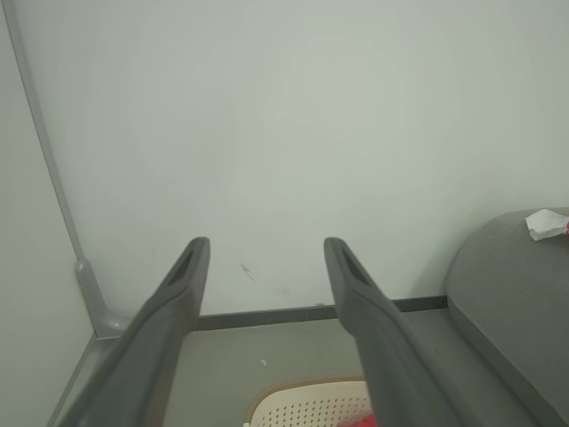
**Estimate the camera's range to the spot at (105, 129). Answer in a sentence.**
I'd estimate 50.0 centimetres.

**Estimate the distance between the camera and the spot at (310, 23). Tell me briefly.**
Maybe 48.1 centimetres.

**Which is closer: the spot at (69, 218), the spot at (390, 376)? Tell me briefly.**
Should be the spot at (390, 376).

**Can you tell how far the spot at (297, 106) is from the camera? Tell me briefly.**
Roughly 53.9 centimetres from the viewpoint.

